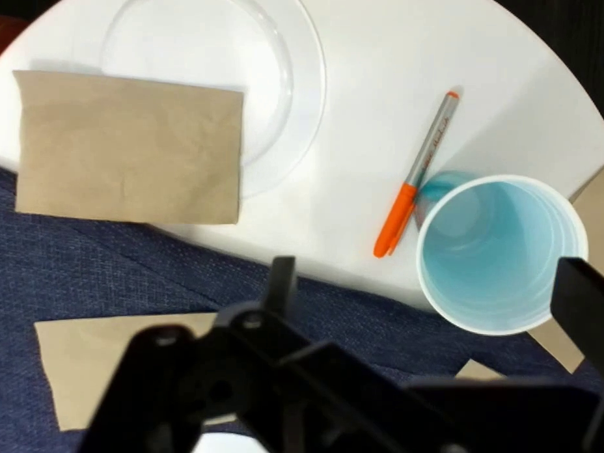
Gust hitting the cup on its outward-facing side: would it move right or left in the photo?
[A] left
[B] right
A
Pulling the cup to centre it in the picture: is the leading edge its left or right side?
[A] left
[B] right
A
